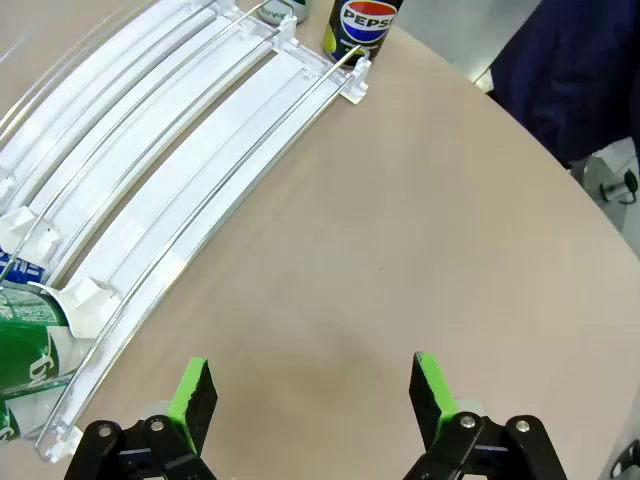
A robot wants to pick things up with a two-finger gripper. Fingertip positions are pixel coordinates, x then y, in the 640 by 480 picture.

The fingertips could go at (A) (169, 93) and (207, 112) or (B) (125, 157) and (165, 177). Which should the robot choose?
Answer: B

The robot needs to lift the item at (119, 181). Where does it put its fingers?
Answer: [[144, 145], [167, 163]]

